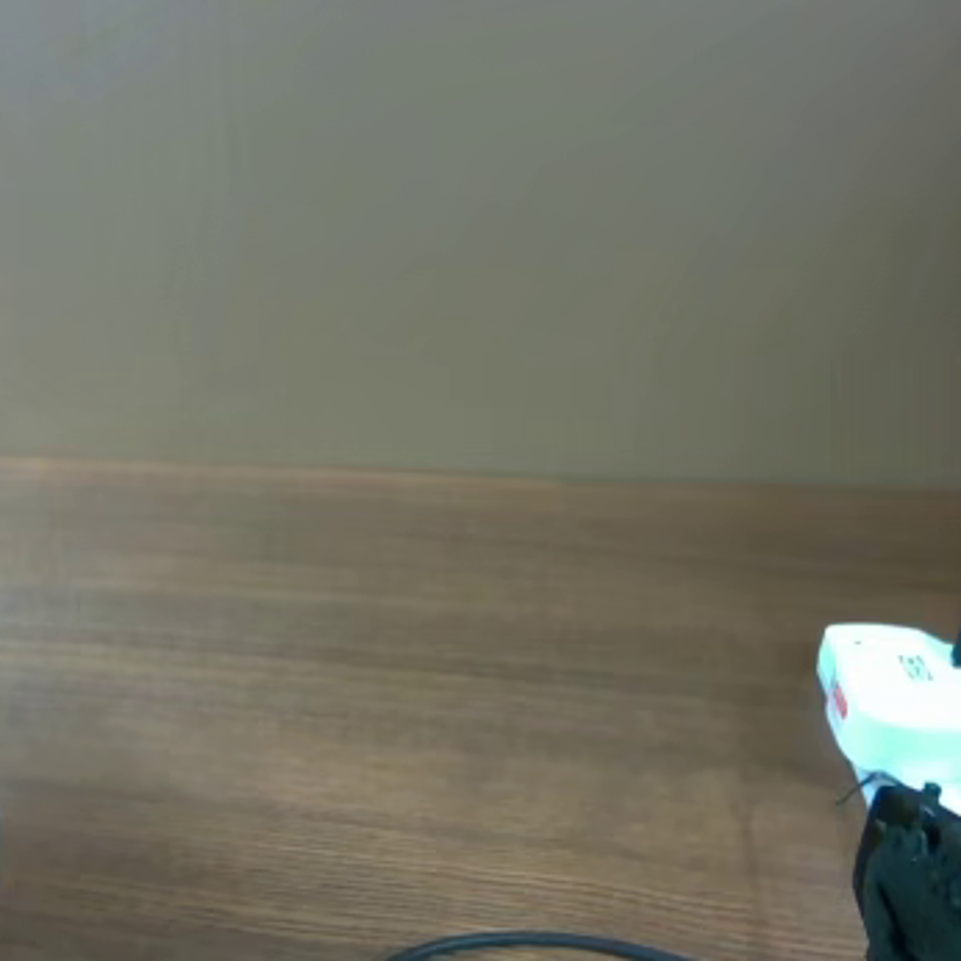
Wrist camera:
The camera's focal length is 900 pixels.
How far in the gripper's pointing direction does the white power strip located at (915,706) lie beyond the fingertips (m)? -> 0.188 m
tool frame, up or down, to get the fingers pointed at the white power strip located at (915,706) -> down
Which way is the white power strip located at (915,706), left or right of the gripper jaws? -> right
